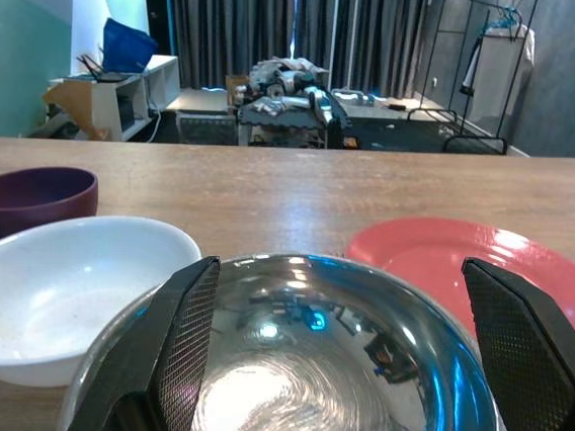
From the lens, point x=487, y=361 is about 3.7 inches away.
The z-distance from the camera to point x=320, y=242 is 16.1 inches.
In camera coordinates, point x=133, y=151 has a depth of 24.9 inches.
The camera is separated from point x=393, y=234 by 15.8 inches.
